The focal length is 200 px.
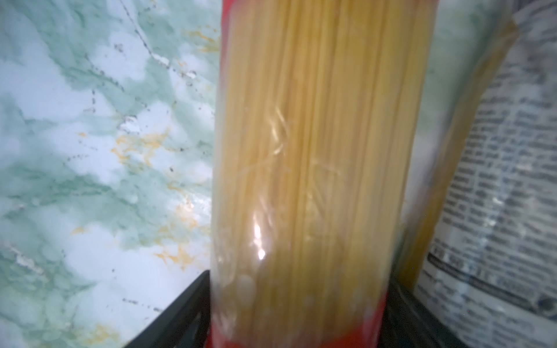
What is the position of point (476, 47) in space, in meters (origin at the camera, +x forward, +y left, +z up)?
(0.089, -0.085, 0.052)

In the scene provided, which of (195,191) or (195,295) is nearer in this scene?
(195,295)

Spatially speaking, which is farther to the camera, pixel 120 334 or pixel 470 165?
pixel 120 334

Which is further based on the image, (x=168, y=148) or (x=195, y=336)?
(x=168, y=148)

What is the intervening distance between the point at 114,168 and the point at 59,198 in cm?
3.8

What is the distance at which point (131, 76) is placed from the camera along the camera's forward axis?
0.333 feet

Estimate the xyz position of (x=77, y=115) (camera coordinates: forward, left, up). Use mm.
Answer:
(105, 115, 28)

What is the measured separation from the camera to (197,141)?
10.1cm

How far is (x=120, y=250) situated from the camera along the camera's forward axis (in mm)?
109

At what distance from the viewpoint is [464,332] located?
0.227 feet

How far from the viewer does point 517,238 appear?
0.06m

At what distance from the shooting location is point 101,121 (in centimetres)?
10.4

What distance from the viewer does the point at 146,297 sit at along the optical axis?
109 mm

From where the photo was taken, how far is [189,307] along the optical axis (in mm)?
70

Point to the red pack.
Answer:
(316, 151)

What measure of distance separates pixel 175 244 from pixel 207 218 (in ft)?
0.08

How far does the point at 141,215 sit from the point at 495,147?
0.16 meters

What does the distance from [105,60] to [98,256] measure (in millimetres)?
100
